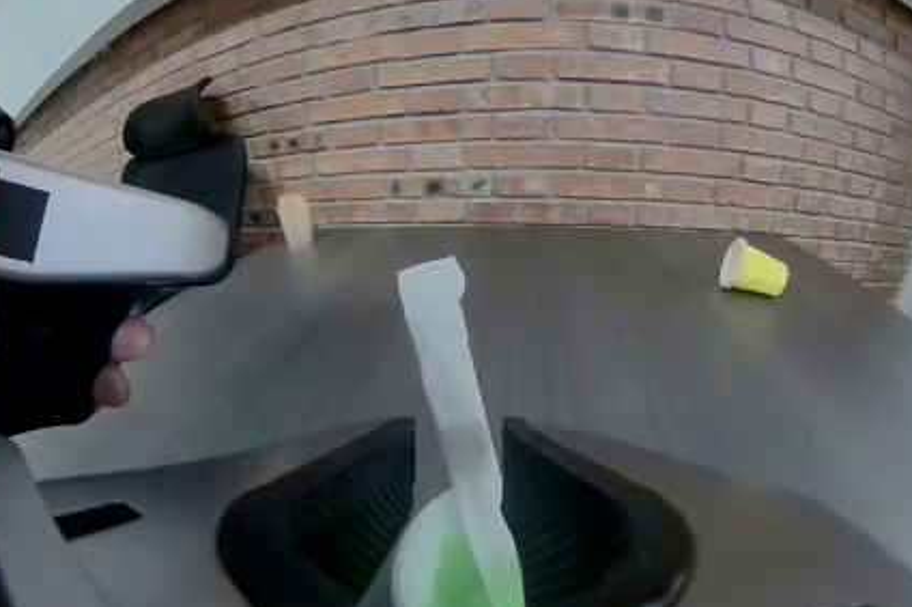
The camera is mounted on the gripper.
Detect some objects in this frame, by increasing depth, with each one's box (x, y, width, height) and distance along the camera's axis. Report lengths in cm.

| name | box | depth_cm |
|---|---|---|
| yellow cup | [721, 237, 68, 60] | 34.9 |
| black office chair | [120, 77, 127, 194] | 59.8 |
| beige cup | [277, 194, 37, 56] | 59.9 |

